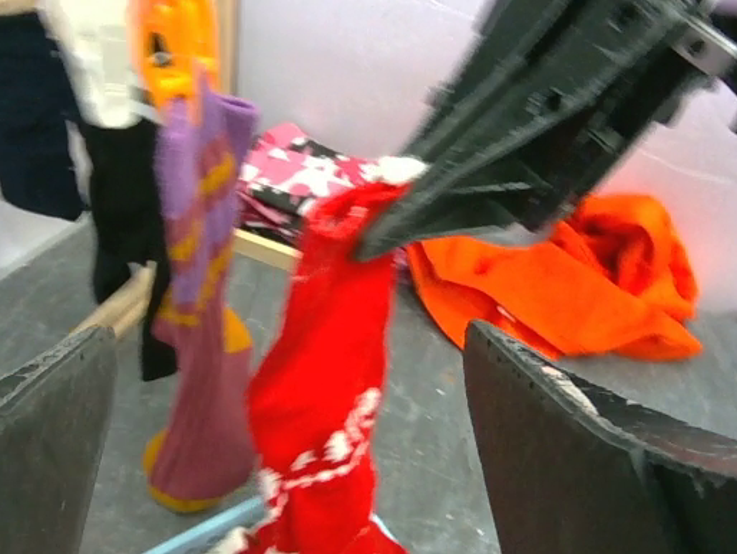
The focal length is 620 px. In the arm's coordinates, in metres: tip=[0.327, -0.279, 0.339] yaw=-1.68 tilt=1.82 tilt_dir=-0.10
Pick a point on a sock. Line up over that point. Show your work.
Sock: pixel (200, 455)
Going straight down, the gripper lands: below the picture
Offset right in the picture ≈ -0.050 m
Offset up in the picture ≈ 0.151 m
Picture right, in the arm's axes = (cos(yaw), sin(yaw)) = (cos(-1.68), sin(-1.68)) = (-0.109, -0.994)
Picture up, in the arm's axes = (-sin(yaw), cos(yaw)) = (0.994, -0.109)
Move = offset right · picture right + offset up · picture up = -0.050 · (-0.109, -0.994) + 0.151 · (0.994, -0.109) = (0.156, 0.033) m
Goal = tip + move = (0.327, -0.279) + (0.156, 0.033) = (0.483, -0.246) m
Length of the move = √(0.156² + 0.033²) = 0.159 m
Already lined up (within 0.02 m)? 0.159 ≥ 0.02, so no
